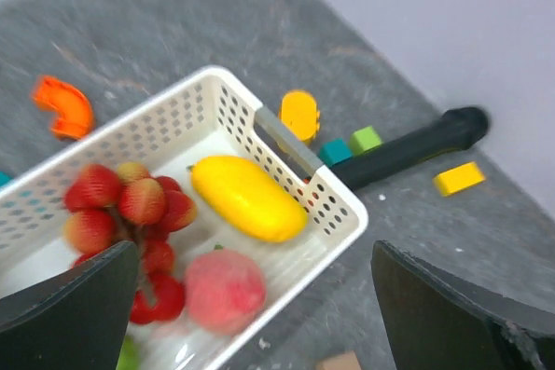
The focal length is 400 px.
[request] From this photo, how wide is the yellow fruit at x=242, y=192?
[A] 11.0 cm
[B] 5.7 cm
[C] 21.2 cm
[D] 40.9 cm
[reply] [B]
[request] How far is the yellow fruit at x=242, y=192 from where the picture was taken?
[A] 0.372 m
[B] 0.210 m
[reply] [A]
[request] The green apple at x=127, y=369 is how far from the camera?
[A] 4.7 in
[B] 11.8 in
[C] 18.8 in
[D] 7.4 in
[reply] [B]
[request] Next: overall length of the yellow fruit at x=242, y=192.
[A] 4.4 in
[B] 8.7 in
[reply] [A]
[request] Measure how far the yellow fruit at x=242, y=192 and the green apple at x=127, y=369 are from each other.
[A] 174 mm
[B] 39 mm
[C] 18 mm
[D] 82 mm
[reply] [A]
